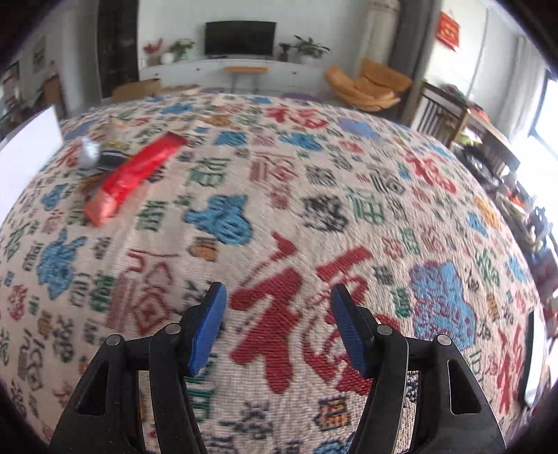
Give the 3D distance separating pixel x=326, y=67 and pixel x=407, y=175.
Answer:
2.641 m
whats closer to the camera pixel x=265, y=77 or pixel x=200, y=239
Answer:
pixel x=200, y=239
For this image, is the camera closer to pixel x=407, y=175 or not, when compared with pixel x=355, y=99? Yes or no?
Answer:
yes
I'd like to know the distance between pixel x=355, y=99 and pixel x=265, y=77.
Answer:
1.261 m
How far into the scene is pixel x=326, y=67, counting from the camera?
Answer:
2.034 m
